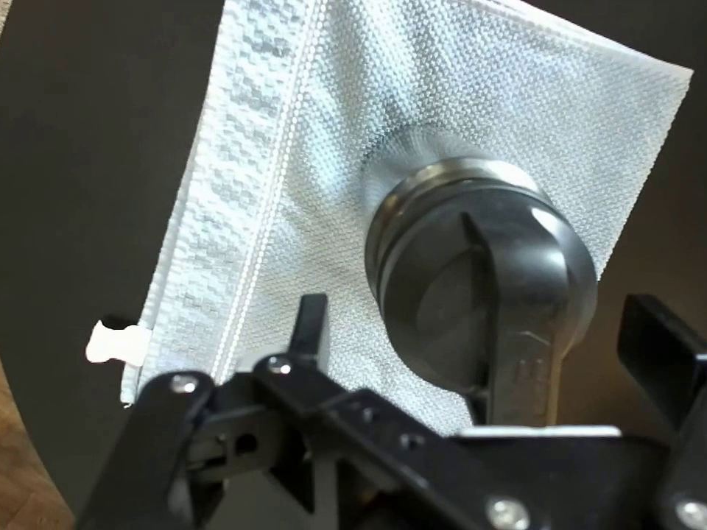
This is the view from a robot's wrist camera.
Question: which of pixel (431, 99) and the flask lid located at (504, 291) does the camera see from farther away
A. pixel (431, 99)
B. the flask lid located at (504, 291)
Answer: A. pixel (431, 99)

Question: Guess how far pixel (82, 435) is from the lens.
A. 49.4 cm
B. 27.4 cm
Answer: A. 49.4 cm

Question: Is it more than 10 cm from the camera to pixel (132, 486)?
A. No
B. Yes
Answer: A. No

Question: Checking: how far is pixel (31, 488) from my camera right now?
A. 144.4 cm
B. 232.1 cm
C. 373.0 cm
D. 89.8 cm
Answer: A. 144.4 cm

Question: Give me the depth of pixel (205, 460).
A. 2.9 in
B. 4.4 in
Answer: B. 4.4 in

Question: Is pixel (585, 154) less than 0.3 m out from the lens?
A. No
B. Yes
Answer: A. No

